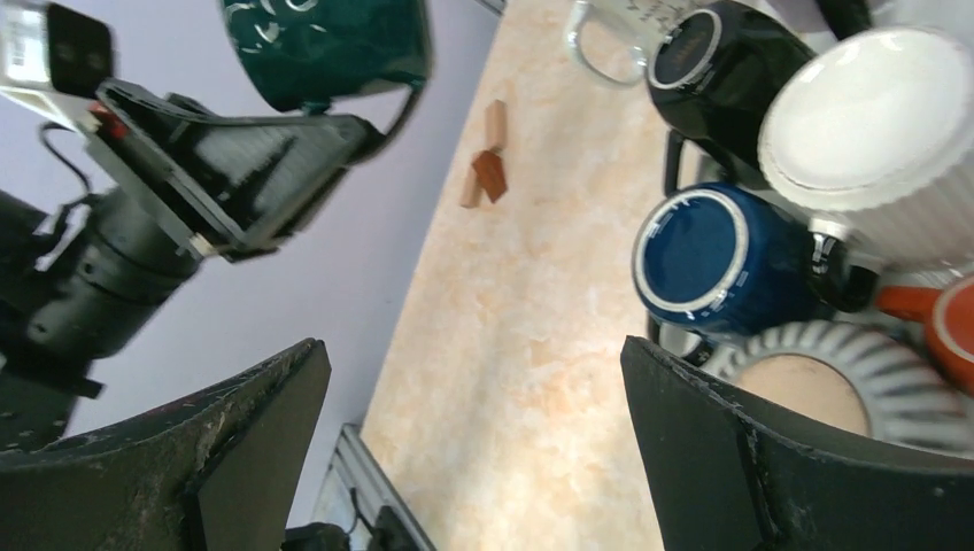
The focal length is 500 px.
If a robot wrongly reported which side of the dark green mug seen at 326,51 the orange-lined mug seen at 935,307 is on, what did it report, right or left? Left
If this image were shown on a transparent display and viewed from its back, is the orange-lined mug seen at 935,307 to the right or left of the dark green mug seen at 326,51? Left
